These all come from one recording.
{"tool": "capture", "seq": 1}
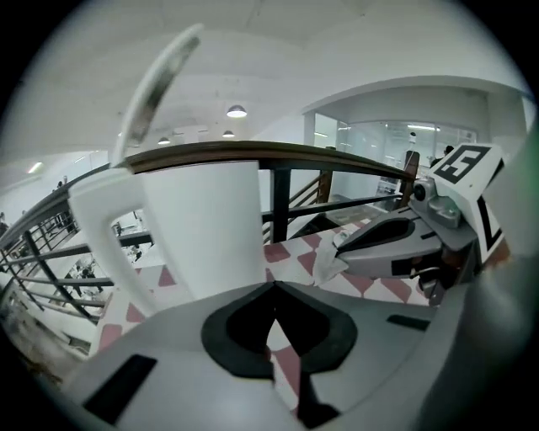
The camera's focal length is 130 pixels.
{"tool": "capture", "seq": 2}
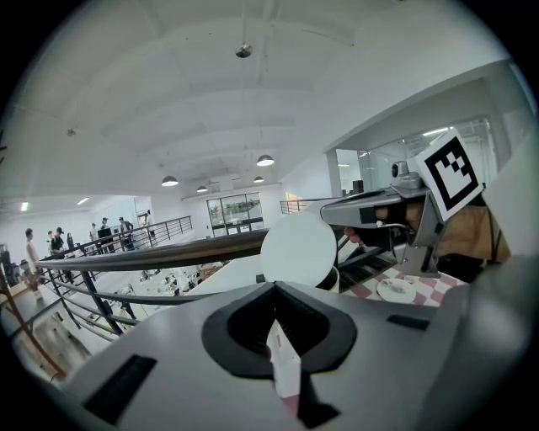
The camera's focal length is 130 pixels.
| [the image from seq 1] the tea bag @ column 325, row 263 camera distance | 13.2 centimeters |
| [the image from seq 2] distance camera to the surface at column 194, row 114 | 234.1 centimeters |
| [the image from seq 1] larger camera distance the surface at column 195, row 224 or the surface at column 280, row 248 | the surface at column 280, row 248 |
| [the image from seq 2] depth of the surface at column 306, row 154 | 349.4 centimeters |
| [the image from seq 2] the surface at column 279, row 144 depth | 458.5 centimeters |
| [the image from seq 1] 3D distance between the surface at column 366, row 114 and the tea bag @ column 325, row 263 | 384.0 centimeters |
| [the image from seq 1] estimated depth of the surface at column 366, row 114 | 206.3 centimeters |
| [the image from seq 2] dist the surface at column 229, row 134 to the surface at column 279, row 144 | 198.4 centimeters |
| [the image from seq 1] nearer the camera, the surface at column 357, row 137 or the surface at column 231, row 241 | the surface at column 231, row 241 |
